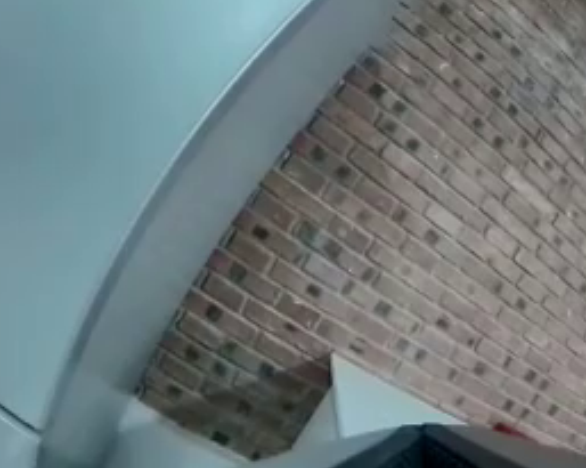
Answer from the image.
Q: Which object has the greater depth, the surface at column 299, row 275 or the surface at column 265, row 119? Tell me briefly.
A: The surface at column 299, row 275, I'd say.
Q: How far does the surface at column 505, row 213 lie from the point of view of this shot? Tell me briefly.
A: Somewhere near 85.3cm.
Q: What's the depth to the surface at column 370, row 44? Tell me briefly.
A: About 86.3cm from the camera.
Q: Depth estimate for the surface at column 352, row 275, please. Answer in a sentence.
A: That's 87.2cm.
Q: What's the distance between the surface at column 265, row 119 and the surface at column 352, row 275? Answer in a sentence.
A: It's about 52.6cm.
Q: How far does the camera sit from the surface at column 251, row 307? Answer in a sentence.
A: The depth is 88.4cm.
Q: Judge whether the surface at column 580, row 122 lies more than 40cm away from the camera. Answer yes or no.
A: yes
